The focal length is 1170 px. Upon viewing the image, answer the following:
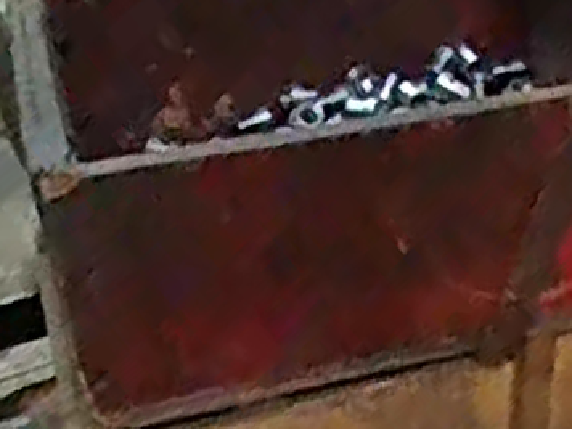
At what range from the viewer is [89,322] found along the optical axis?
60.4cm

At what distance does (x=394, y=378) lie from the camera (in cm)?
65.9

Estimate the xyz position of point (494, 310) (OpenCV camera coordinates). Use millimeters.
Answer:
(114, 53, 637)

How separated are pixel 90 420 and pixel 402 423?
0.182m

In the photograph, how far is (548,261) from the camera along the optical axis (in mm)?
627

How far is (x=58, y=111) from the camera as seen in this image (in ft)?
1.906

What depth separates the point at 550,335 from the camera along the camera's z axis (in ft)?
2.197

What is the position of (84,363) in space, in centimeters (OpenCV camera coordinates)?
(-10.5, 7.8, 61.2)

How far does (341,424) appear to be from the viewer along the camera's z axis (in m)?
0.668

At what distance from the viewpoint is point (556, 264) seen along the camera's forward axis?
2.080 ft

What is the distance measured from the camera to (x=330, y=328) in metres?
0.633

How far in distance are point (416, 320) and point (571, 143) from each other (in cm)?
12.7

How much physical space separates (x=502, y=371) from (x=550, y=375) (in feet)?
0.107

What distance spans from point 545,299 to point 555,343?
0.045 metres

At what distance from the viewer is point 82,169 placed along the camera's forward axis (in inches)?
21.45

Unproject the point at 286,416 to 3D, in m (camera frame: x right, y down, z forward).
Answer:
(0.001, 0.113, 0.653)
